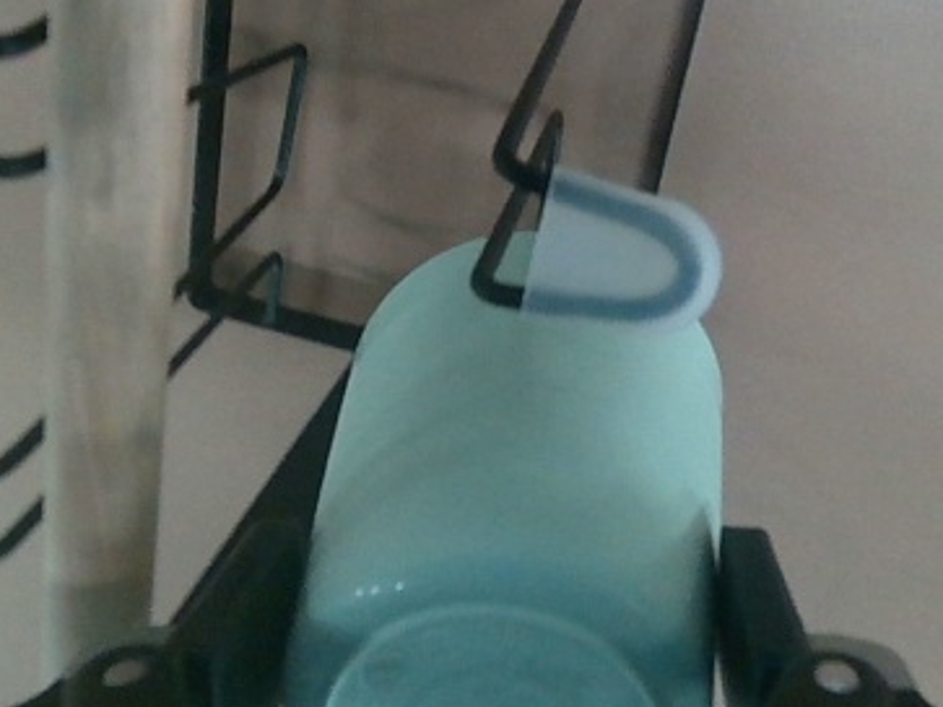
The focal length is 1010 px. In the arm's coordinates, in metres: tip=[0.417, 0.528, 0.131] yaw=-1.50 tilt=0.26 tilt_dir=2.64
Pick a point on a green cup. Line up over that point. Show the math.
Green cup: pixel (505, 547)
Where the gripper would land: (517, 572)
Offset right in the picture ≈ 0.005 m
Offset up in the picture ≈ 0.028 m
Picture right, in the arm's axes = (cos(yaw), sin(yaw)) = (cos(-1.50), sin(-1.50)) = (0.071, -0.997)
Picture up, in the arm's axes = (-sin(yaw), cos(yaw)) = (0.997, 0.071)
Move = offset right × picture right + offset up × picture up = 0.005 × (0.071, -0.997) + 0.028 × (0.997, 0.071) = (0.028, -0.003) m
Target = tip + move = (0.417, 0.528) + (0.028, -0.003) = (0.445, 0.525) m
Distance to move = √(0.028² + (-0.003)²) = 0.028 m
Already lined up (within 0.02 m)? 0.028 ≥ 0.02, so no
